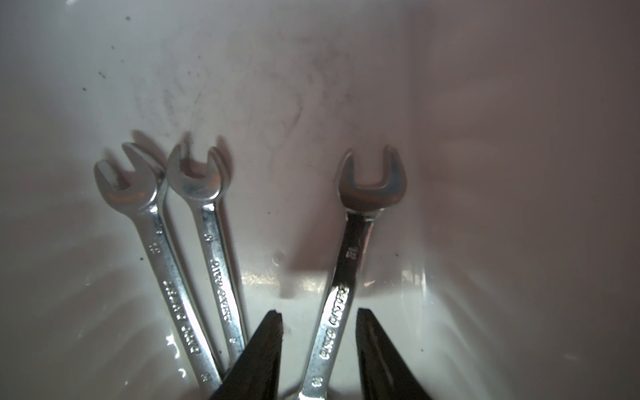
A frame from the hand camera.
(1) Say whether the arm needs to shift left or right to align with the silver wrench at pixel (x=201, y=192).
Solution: I'm going with left.
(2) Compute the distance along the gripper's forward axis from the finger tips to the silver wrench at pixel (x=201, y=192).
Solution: 2 cm ahead.
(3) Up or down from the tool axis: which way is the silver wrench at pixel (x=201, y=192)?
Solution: Move the gripper up.
